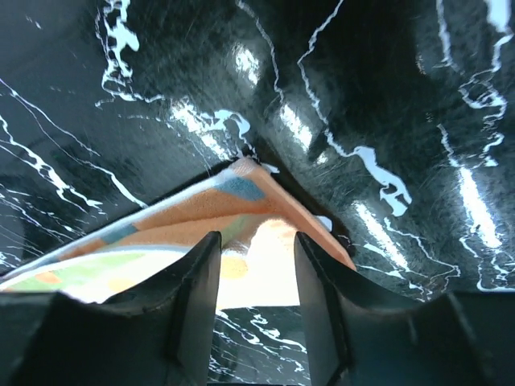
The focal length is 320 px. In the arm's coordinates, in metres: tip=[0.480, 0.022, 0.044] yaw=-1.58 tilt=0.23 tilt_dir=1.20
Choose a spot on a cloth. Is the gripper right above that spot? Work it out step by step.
Cloth: pixel (240, 203)
Where the gripper would land: (268, 195)
Offset right in the picture ~ -0.016 m
Offset up in the picture ~ -0.009 m
Picture right, in the arm's axes = (cos(yaw), sin(yaw)) = (cos(-1.58), sin(-1.58)) = (-0.009, -1.000)
Picture up, in the arm's axes = (-sin(yaw), cos(yaw)) = (1.000, -0.009)
Move = offset right * picture right + offset up * picture up = -0.016 * (-0.009, -1.000) + (-0.009) * (1.000, -0.009) = (-0.009, 0.016) m
Target = tip + move = (0.480, 0.022) + (-0.009, 0.016) = (0.471, 0.038) m
Length of the move = sqrt((-0.009)**2 + 0.016**2) = 0.018 m
Lined up (within 0.02 m)? 0.018 < 0.02, so yes
